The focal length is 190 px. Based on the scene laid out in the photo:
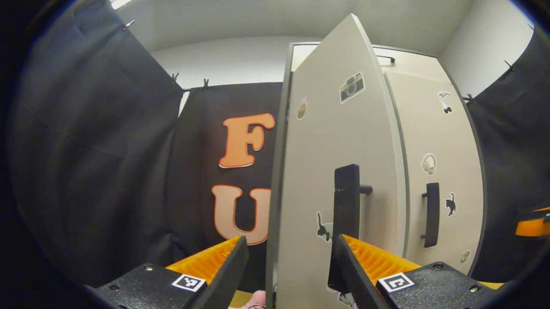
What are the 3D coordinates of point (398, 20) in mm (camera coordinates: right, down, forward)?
(1204, -1544, 1111)

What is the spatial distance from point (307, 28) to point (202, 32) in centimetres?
110.1

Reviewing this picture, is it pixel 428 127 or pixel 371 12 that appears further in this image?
pixel 371 12

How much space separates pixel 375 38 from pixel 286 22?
1.001 metres

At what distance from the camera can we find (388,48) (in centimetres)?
43.3

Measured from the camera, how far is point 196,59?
4.754 feet

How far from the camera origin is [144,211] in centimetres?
59.4

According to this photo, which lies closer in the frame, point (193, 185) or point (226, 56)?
point (193, 185)

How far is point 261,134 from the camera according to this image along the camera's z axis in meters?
0.874

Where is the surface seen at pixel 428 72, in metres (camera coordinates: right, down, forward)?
(0.451, -0.278, 0.372)

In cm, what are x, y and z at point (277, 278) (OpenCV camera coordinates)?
(-0.3, 26.1, 28.1)

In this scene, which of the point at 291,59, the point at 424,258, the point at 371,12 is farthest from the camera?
the point at 371,12

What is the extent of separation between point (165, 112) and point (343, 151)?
3.074 ft

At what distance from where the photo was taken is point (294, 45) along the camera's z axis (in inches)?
19.87

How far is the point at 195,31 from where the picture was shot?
147.2 cm

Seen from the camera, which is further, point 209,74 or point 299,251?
point 209,74

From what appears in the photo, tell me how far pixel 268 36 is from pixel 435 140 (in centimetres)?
192.1

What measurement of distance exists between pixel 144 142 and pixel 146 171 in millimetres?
139

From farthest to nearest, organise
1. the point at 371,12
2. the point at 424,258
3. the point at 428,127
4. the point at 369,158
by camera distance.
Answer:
the point at 371,12 → the point at 428,127 → the point at 424,258 → the point at 369,158

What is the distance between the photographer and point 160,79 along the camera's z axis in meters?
0.789

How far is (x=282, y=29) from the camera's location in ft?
4.900

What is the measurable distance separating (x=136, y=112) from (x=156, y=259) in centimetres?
69.1

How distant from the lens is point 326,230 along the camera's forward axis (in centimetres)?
21.7
